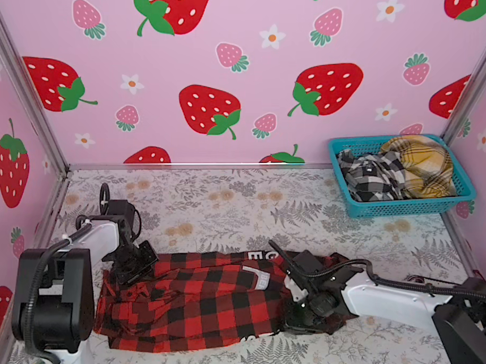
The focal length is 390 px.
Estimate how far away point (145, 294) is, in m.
0.93
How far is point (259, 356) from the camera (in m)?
0.86
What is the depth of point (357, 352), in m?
0.87
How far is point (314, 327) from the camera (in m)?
0.79
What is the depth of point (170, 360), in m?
0.86
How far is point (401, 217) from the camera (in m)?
1.11
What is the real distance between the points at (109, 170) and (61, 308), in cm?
76.4
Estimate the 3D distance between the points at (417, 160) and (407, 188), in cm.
8.5
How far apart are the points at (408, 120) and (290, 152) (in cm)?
35.8
